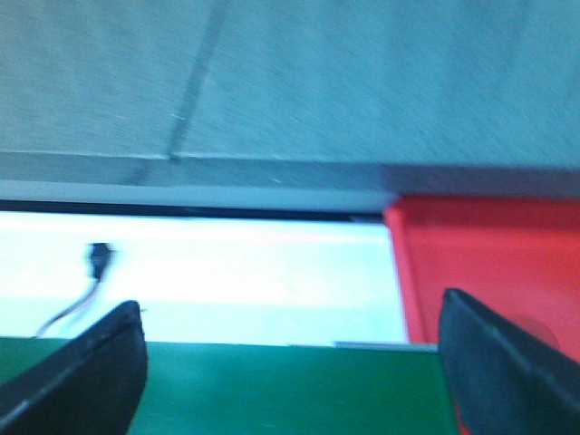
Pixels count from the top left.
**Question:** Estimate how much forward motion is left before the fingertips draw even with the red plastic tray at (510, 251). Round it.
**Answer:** 31 cm

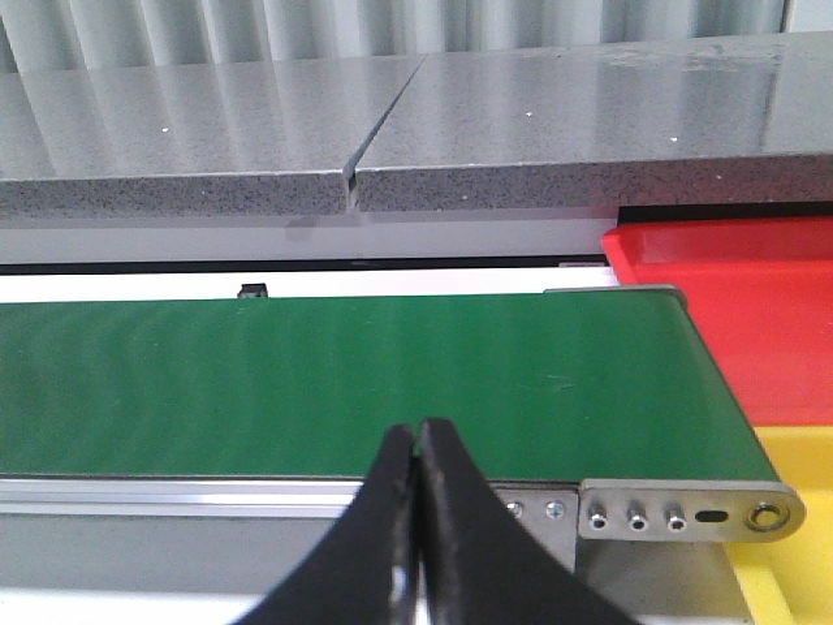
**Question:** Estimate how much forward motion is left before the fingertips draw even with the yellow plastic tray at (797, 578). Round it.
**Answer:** 13 cm

